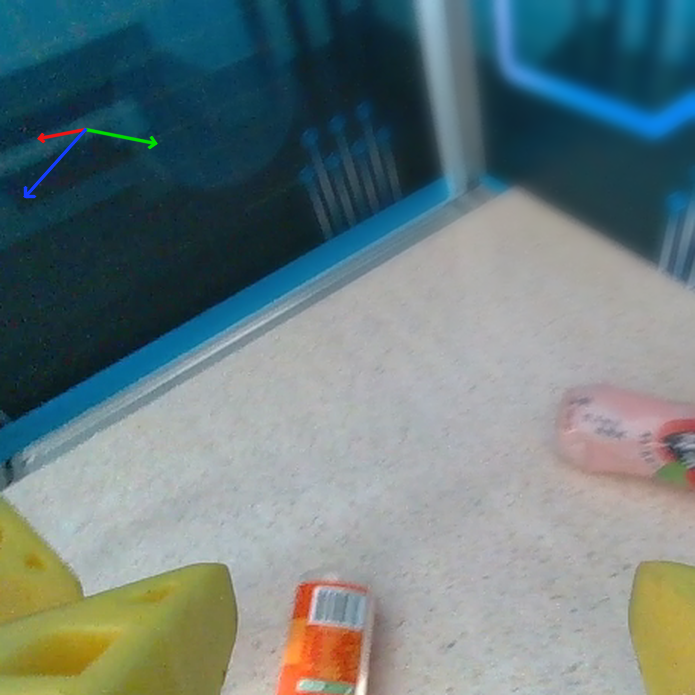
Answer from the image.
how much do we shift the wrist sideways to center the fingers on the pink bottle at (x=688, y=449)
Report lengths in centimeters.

right 19.2 cm

